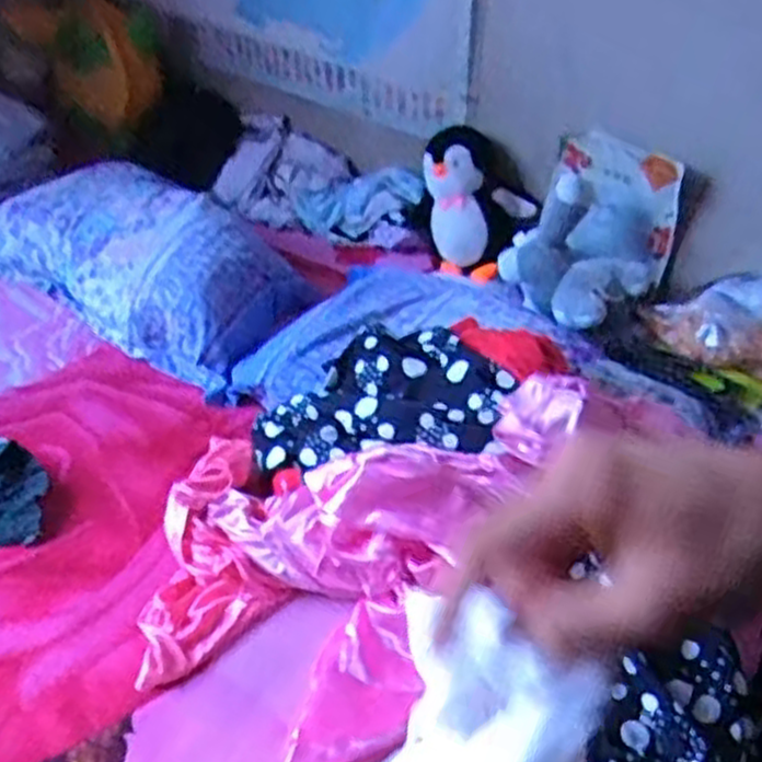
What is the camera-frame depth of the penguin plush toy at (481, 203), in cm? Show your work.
Edges: (481, 132), (481, 282)
Physical size across the line of sight ≈ 24.6 cm
Size in the image = 282 − 132 = 150 px
Focal length ≈ 860 px
Distance = focal length × physical size ÷ size in the image = 860 × 24.6 ÷ 150 = 141.0 cm
